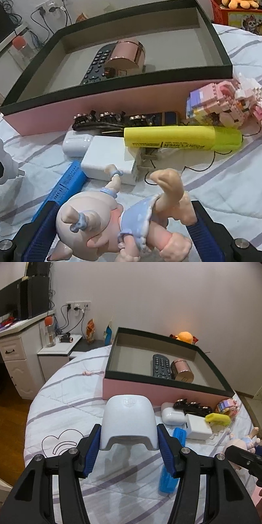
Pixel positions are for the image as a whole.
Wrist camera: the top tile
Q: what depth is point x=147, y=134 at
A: 15.8 cm
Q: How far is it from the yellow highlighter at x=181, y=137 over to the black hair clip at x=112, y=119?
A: 6.9 cm
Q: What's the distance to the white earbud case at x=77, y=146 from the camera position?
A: 20.1 cm
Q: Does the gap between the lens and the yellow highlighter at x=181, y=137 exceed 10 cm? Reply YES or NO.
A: YES
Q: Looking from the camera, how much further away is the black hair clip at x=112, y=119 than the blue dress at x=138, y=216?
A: 11.1 cm
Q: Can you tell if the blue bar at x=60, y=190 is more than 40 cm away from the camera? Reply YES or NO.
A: NO
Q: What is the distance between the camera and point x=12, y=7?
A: 98.7 cm
